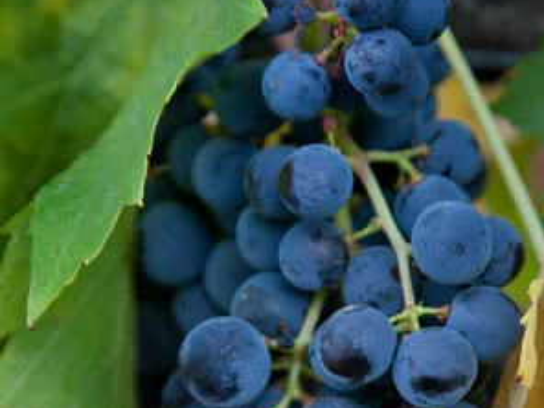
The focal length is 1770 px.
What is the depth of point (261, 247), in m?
0.320
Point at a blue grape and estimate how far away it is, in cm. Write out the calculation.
Location: (225, 362)
Opposite edges: (197, 328), (252, 399)
Span in the image = √((252 − 197)² + (399 − 328)²) = 90 px
True span ≈ 1.6 cm
Depth = focal length × true span / span in the image = 1770 × 1.6 / 90 = 31.5 cm
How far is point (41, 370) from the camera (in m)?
0.338
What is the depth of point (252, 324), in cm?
31.7
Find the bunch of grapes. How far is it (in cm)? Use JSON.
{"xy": [333, 337], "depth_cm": 29.3}
